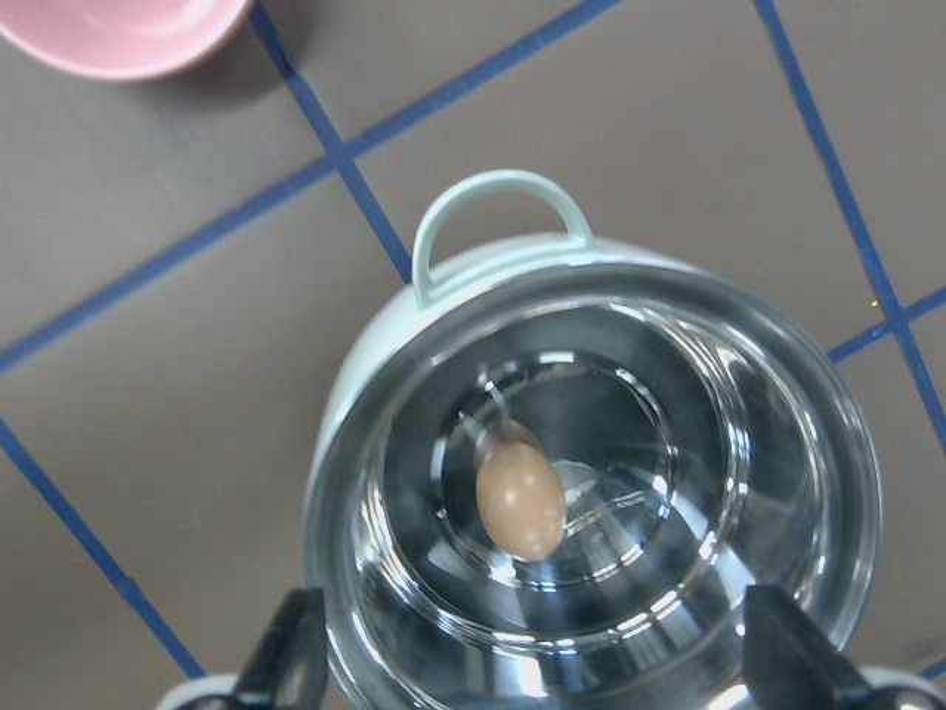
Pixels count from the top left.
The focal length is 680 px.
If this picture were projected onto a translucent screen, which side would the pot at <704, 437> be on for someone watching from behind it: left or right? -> Left.
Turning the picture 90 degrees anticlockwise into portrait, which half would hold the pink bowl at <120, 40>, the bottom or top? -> Bottom.
